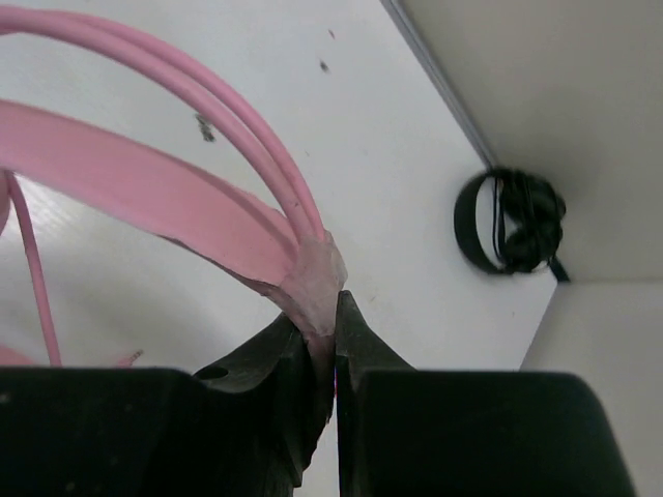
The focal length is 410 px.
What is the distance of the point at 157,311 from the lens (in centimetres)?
35.7

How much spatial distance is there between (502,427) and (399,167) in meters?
0.514

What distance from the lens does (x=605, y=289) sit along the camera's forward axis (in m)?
0.669

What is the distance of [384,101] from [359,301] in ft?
0.845

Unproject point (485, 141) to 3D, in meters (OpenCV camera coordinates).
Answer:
(0.227, -0.163, 0.635)

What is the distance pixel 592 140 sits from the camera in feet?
1.749

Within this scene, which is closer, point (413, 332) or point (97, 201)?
point (97, 201)

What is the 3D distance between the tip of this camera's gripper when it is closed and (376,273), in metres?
0.348

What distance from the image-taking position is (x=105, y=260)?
13.29 inches

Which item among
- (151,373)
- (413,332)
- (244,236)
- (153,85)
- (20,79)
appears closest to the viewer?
(151,373)

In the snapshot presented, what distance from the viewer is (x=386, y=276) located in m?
0.502

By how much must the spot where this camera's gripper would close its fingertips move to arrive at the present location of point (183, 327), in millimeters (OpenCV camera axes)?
(-136, 56, 219)

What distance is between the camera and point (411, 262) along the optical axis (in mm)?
526

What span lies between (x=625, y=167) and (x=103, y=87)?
0.609 metres

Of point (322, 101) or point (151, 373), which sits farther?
point (322, 101)

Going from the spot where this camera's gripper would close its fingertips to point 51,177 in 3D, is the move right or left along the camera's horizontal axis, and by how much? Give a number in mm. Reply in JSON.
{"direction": "left", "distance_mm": 62}

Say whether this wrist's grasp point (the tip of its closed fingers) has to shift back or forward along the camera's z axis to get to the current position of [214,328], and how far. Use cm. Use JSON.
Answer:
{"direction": "forward", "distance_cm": 23.3}

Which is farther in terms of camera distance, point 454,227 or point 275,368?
point 454,227

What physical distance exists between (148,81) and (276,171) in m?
0.320

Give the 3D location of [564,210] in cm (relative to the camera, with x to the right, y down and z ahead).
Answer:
(33.1, -5.1, 59.8)

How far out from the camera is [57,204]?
1.057 ft

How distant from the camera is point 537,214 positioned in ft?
1.946

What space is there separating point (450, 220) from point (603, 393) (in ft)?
1.012

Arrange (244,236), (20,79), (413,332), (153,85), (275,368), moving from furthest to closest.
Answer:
(413,332), (153,85), (20,79), (244,236), (275,368)

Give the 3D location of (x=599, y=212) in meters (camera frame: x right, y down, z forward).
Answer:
(0.387, -0.049, 0.602)

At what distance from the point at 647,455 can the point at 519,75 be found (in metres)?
0.482

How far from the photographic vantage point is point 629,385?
526mm
